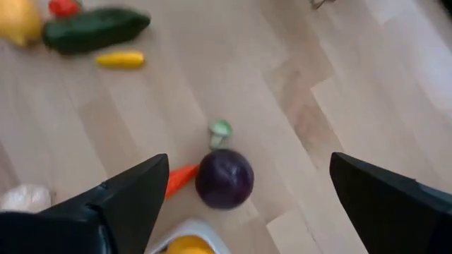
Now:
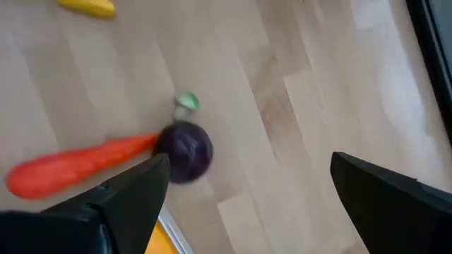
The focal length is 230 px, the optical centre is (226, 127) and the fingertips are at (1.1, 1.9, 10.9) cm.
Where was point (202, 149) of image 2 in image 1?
[242, 172]
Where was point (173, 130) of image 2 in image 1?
[212, 159]
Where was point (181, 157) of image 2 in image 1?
[224, 184]
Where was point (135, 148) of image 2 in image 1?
[179, 181]
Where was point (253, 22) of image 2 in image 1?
[270, 41]
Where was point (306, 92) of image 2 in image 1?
[336, 98]
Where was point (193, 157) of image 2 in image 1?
[235, 182]
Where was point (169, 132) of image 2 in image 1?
[209, 162]
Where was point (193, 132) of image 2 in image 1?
[231, 158]
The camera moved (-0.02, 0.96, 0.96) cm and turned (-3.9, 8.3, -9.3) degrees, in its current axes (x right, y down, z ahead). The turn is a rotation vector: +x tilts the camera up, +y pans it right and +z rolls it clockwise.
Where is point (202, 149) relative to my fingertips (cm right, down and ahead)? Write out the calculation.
Match in image 1: (242, 172)
Lens distortion: small
Corrected for the turn = (242, 172) rotated by (3.9, -8.3, 9.3) degrees = (203, 155)
Shift in y = 155 - 149 = 6 px, too small to triangulate
Depth by eye ≈ 23.6 cm
Right of the camera = (x - centre x) × depth / focal length = (202 - 226) × 23.6 / 230 = -2.5 cm
Down from the camera = (y - centre y) × depth / focal length = (149 - 127) × 23.6 / 230 = 2.3 cm
From the fingertips = (right, down, depth) - fingertips = (-2.5, 2.3, 23.6) - (1.1, 1.9, 10.9) = (-3.6, 0.4, 12.7) cm
Would closing now pinch that exact spot? no
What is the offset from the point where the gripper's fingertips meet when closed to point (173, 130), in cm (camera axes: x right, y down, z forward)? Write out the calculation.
Match in image 1: (212, 159)
Lens distortion: small
Corrected for the turn = (212, 159) rotated by (3.9, -8.3, 9.3) degrees = (175, 138)
Shift in y = 138 - 130 = 8 px, too small to triangulate
Depth by eye ≈ 24.0 cm
Right of the camera = (x - centre x) × depth / focal length = (173 - 226) × 24.0 / 230 = -5.5 cm
Down from the camera = (y - centre y) × depth / focal length = (130 - 127) × 24.0 / 230 = 0.3 cm
From the fingertips = (right, down, depth) - fingertips = (-5.5, 0.3, 24.0) - (1.1, 1.9, 10.9) = (-6.6, -1.6, 13.1) cm
Would closing now pinch that exact spot? no
